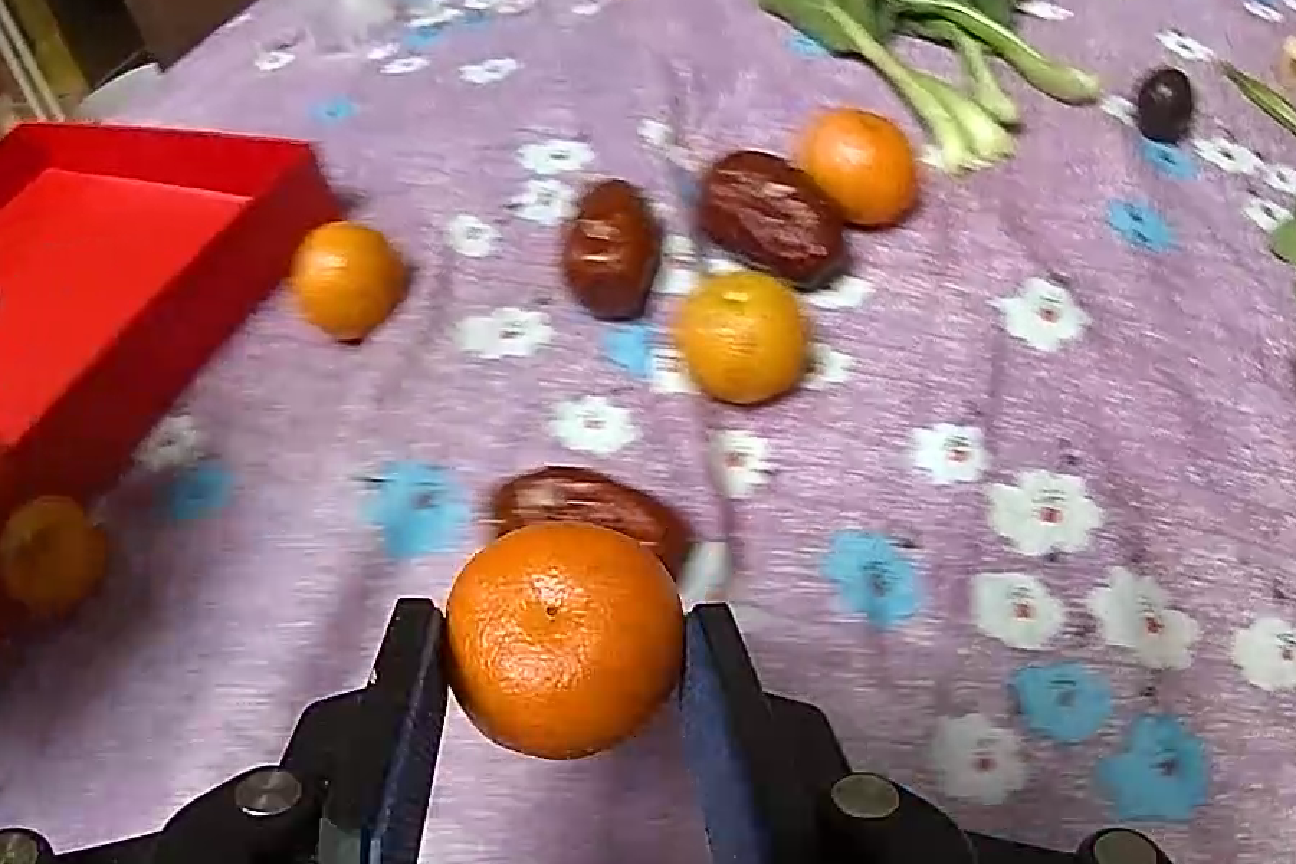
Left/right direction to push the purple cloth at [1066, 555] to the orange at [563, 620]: left.
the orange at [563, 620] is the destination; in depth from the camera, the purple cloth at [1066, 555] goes closer
